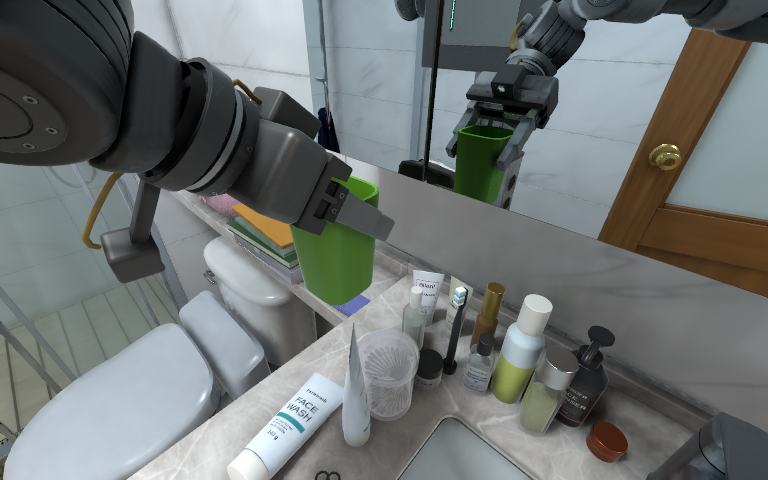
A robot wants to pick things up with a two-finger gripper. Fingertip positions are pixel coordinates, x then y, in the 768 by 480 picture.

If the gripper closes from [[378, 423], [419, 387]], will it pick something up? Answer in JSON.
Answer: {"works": false, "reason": "misses"}

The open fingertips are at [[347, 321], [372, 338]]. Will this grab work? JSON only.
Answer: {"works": false, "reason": "misses"}

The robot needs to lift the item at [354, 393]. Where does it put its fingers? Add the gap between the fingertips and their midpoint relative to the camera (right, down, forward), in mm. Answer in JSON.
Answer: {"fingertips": [[332, 384], [369, 355]], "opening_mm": 45, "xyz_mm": [-31, 125, 306]}

